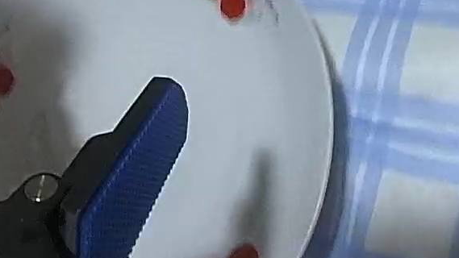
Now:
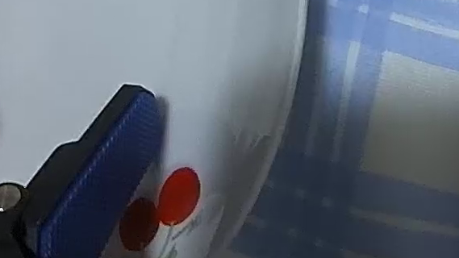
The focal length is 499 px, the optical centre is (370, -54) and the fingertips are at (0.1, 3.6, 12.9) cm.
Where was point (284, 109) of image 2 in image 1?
[316, 207]
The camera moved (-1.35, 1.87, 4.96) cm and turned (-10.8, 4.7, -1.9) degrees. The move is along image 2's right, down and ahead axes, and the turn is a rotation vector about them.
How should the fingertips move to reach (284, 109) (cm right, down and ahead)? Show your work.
Same point in image 1: (316, 207)
Lens distortion: too large to triangulate
Depth by eye ≈ 8.9 cm
Right of the camera ≈ -1.6 cm
Down from the camera ≈ 3.1 cm
Offset = (right, down, depth) - fingertips = (-1.6, 3.1, 8.9) - (0.1, 3.6, 12.9) = (-1.7, -0.5, -4.0) cm
If I closed now, would that point be between the fingertips? maybe
